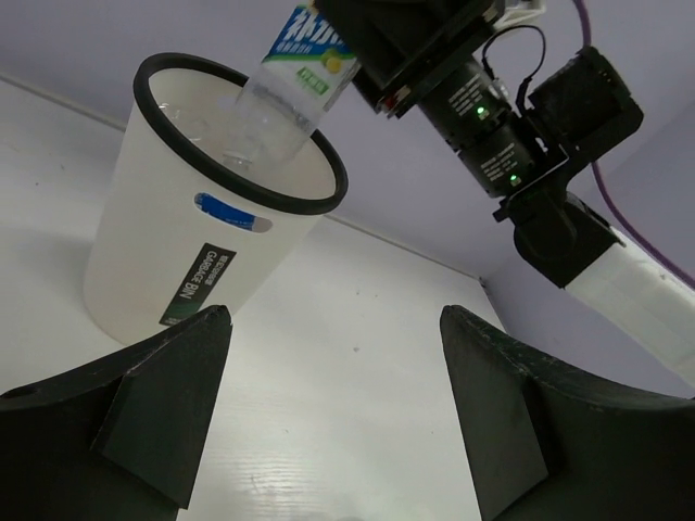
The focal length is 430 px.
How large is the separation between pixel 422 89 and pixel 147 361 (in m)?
0.278

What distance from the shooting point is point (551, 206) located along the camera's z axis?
0.322 metres

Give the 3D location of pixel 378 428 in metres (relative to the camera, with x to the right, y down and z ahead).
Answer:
(0.037, 0.212, 0.555)

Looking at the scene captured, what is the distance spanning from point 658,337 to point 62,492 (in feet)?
1.274

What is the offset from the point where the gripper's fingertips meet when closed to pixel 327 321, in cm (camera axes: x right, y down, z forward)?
(-2.9, 6.7, 49.0)

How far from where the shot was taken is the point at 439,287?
3.111ft

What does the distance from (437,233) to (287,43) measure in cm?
75.5

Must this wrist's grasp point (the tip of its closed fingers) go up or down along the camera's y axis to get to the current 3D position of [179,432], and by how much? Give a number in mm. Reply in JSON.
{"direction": "down", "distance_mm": 25}

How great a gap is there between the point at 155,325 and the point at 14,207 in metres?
0.221

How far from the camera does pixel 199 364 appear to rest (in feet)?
0.390

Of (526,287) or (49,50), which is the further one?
(526,287)

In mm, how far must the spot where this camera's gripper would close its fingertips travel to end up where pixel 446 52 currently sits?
230

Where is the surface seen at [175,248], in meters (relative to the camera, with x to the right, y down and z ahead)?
(-0.142, -0.015, 0.344)

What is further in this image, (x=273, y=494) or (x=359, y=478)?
(x=359, y=478)

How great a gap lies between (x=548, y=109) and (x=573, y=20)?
1.834ft

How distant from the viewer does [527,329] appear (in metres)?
1.036

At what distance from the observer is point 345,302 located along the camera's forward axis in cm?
70.0

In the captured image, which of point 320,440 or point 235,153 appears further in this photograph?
point 320,440

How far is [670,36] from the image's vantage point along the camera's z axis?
76.9cm

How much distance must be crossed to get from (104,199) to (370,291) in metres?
0.440

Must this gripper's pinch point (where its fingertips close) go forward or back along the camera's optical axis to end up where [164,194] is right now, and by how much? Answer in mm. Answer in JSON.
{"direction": "forward", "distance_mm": 166}

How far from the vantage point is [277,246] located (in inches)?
14.45

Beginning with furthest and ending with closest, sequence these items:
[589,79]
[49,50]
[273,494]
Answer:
[49,50], [273,494], [589,79]

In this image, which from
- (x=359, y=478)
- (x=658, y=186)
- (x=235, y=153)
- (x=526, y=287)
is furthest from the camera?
(x=526, y=287)

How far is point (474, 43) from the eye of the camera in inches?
11.44

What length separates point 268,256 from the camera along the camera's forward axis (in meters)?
0.375

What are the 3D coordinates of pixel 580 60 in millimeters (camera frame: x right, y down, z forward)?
(160, -144, 293)
